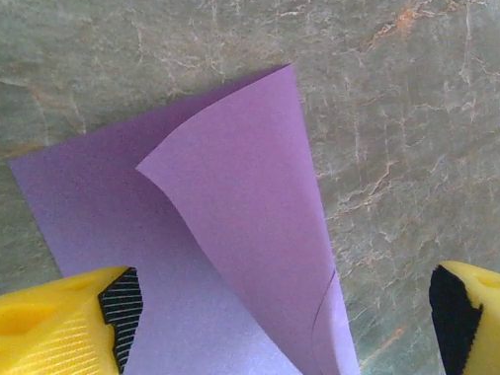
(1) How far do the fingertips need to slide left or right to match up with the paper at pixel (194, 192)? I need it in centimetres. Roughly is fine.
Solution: 3 to the left
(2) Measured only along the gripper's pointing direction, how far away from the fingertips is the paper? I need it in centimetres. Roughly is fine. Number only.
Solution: 4
